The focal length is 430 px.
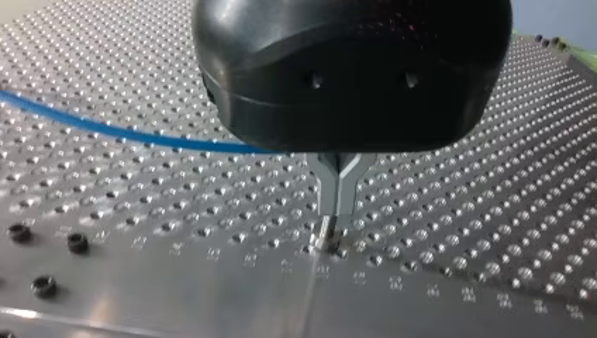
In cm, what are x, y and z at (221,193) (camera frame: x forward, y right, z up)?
(27.5, -5.2, -1.0)

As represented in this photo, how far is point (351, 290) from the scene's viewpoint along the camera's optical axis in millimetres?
227

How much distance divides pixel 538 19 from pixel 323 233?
0.786 m

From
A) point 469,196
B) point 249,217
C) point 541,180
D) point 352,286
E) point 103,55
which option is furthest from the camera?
point 103,55

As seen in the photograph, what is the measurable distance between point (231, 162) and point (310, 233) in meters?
0.084

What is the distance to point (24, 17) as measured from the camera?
0.478m

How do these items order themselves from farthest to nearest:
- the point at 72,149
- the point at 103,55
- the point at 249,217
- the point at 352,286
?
the point at 103,55, the point at 72,149, the point at 249,217, the point at 352,286

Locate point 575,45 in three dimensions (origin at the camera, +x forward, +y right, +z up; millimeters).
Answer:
(789, 503, 244)

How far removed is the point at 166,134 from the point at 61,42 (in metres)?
0.208

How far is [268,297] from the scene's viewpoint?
215mm

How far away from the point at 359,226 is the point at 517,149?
20.3cm

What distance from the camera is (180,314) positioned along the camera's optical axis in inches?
7.84

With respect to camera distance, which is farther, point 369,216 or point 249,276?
point 369,216

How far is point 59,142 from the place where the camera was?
293 millimetres

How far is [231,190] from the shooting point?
0.277 metres

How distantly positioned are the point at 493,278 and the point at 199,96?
10.87 inches

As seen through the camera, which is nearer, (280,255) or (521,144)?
(280,255)

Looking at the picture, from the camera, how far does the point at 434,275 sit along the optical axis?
0.803 ft

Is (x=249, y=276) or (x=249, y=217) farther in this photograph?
(x=249, y=217)

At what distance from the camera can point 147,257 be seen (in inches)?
8.81

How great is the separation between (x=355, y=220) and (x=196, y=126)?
151 millimetres

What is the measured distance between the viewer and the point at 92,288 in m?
0.203

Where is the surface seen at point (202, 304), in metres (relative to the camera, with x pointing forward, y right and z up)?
(0.205, -0.048, -0.061)
